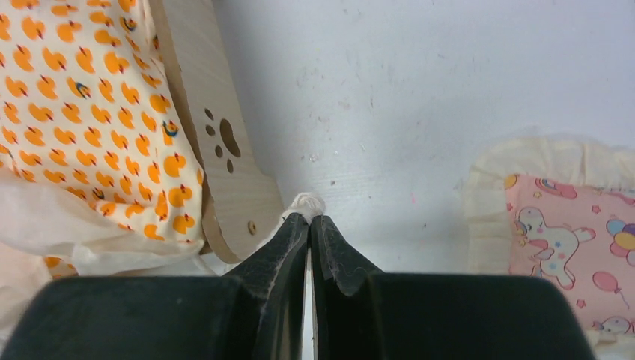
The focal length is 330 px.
Question: Q: distance between the surface at [508, 154] and the surface at [166, 89]?
Answer: 30.0 cm.

Question: Q: distance between the surface at [421, 149] and the surface at [367, 290]?
Answer: 32.6 cm.

Question: Q: distance between the surface at [257, 184] and the surface at [584, 94]?
Answer: 33.1 cm.

Question: I need the depth offset of the surface at [508, 154] relative to the surface at [166, 89], please.
Answer: 6.4 cm.

Question: the depth at the surface at [257, 184]?
Answer: 32.6 cm.

